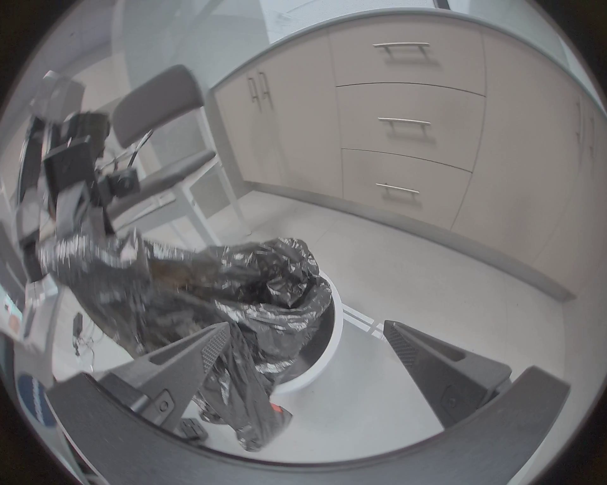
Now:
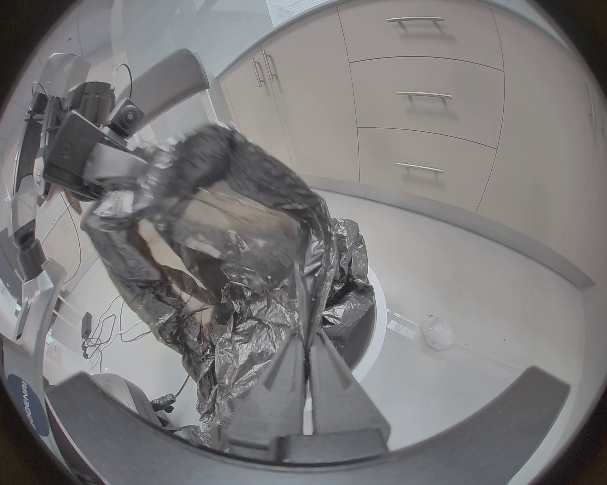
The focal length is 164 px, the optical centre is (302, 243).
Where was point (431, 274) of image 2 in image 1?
[404, 287]
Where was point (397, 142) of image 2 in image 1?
[378, 164]
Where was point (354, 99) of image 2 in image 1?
[340, 122]
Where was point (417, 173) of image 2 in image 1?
[395, 193]
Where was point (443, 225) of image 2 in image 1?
[421, 240]
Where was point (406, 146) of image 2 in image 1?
[386, 168]
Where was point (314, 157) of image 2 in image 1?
[302, 173]
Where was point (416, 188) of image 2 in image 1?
[394, 206]
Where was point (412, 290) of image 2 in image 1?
[385, 301]
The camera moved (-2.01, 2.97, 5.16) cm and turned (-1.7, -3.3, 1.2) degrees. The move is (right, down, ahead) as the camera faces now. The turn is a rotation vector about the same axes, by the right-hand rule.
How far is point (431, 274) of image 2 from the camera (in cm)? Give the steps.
In image 1: (404, 287)
Lens distortion: too large to triangulate
Depth by eye ≈ 40.7 cm
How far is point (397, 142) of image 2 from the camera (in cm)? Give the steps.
In image 1: (378, 164)
Lens distortion: too large to triangulate
Depth by eye ≈ 43.4 cm
